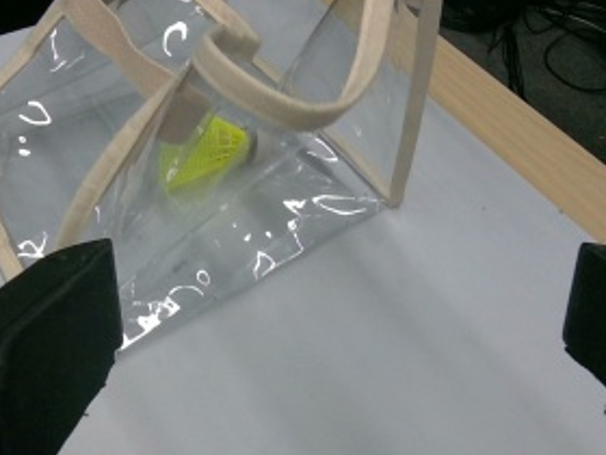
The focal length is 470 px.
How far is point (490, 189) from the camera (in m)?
0.360
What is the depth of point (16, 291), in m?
0.067
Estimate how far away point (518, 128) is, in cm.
42.9
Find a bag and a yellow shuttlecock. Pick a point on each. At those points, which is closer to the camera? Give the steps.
Bag: at (189, 126), depth ≈ 21.9 cm
Yellow shuttlecock: at (195, 161), depth ≈ 34.1 cm
Compare the depths: 21.9 < 34.1
Closer: bag
